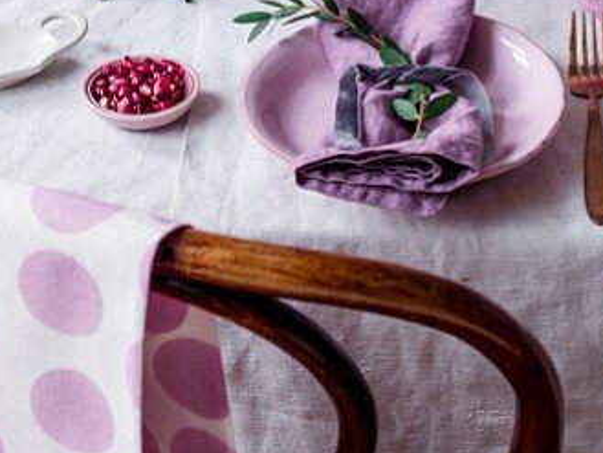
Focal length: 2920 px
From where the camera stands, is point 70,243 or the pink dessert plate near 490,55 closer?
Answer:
point 70,243
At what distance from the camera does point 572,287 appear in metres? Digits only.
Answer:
1.78
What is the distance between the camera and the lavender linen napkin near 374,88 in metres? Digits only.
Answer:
1.84
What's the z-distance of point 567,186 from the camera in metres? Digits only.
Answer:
1.82
